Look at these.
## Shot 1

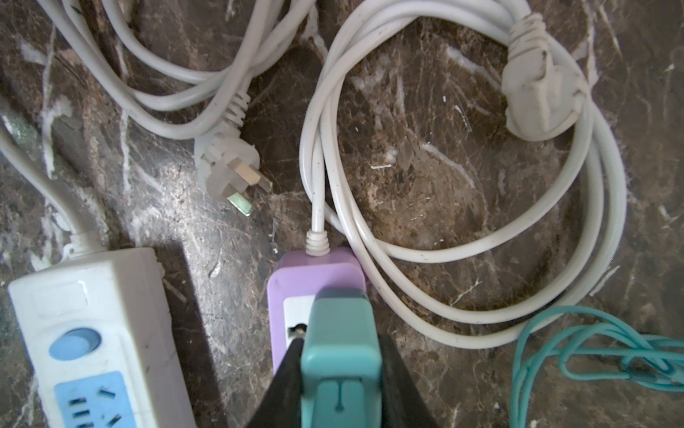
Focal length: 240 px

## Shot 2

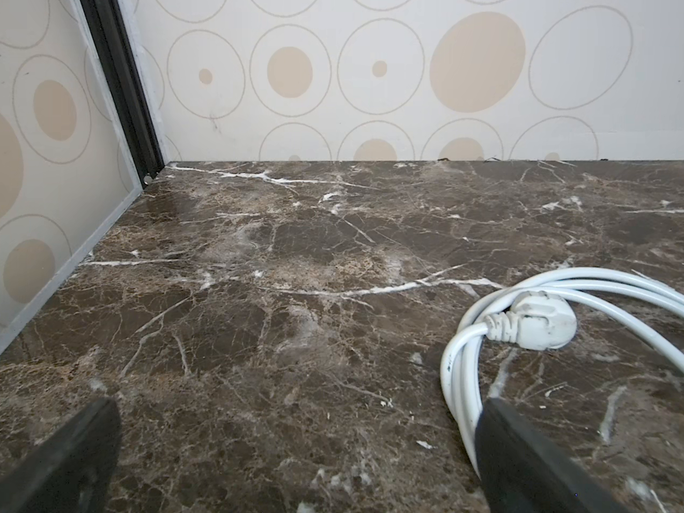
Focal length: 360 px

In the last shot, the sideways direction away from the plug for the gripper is left.
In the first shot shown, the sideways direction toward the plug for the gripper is right.
